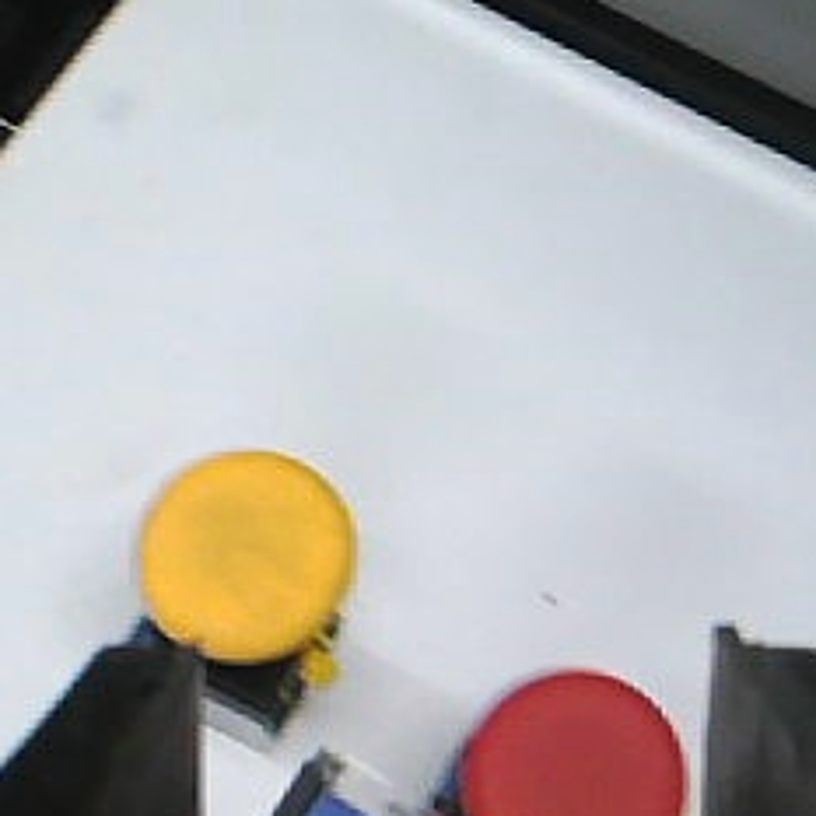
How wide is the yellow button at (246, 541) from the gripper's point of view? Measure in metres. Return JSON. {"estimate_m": 0.035}
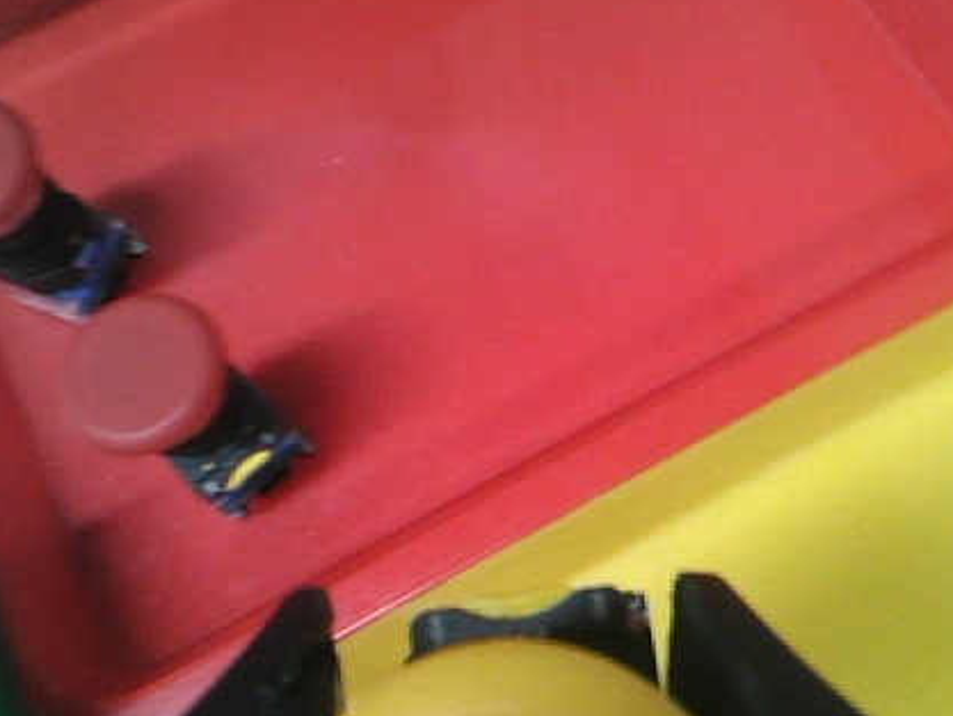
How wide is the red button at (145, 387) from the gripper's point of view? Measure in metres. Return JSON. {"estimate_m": 0.036}
